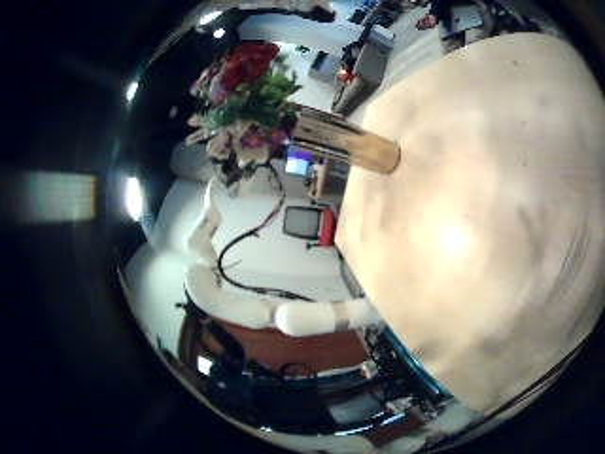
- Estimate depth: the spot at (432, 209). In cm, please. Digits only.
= 26.9
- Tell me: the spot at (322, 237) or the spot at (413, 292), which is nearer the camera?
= spot at (413, 292)
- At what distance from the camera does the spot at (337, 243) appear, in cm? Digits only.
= 70.1
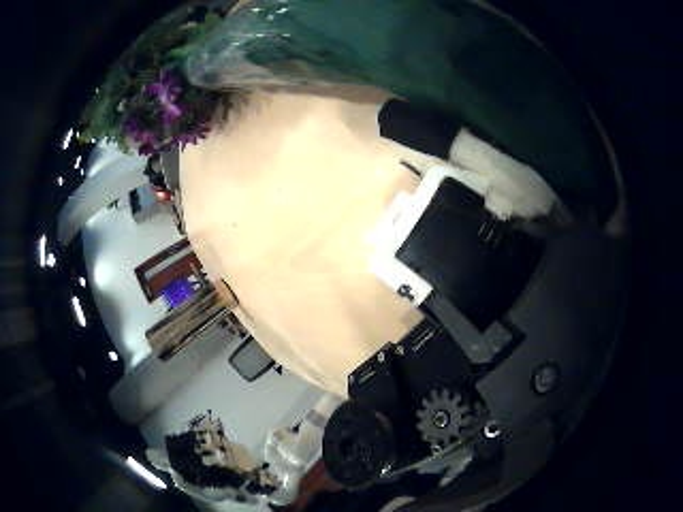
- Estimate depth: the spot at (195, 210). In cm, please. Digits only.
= 29.2
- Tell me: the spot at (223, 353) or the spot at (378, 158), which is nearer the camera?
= spot at (378, 158)
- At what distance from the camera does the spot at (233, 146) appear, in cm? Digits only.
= 11.5
